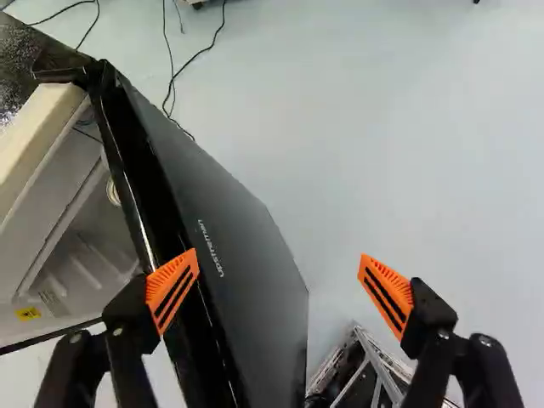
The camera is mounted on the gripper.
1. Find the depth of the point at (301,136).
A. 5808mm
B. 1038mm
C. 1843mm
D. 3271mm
B. 1038mm
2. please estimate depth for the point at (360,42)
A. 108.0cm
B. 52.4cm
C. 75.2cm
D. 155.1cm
A. 108.0cm
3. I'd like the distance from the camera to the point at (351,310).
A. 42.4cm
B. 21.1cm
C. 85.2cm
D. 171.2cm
C. 85.2cm
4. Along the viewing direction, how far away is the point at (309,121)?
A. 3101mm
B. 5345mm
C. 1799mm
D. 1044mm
D. 1044mm
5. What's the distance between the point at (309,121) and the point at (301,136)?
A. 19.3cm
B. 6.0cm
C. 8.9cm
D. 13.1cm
C. 8.9cm
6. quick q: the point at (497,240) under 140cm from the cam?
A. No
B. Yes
B. Yes
